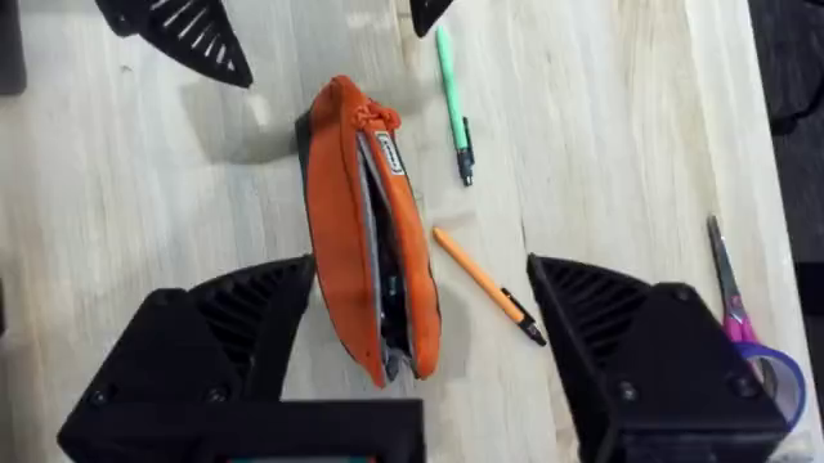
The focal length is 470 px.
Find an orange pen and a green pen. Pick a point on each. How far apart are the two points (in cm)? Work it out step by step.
Orange pen: at (502, 296), depth ≈ 41.8 cm
Green pen: at (458, 121), depth ≈ 42.0 cm
Gap across the image ≈ 16.1 cm
Depth gap = 42.0 - 41.8 = 0.2 cm
Distance = sqrt(gap across the image^2 + depth gap^2) = sqrt(16.1^2 + 0.2^2) = 16.1 cm
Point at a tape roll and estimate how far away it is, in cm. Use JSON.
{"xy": [777, 367], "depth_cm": 46.7}
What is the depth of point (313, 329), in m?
0.385
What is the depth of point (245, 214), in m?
0.378
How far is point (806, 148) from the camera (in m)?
1.621
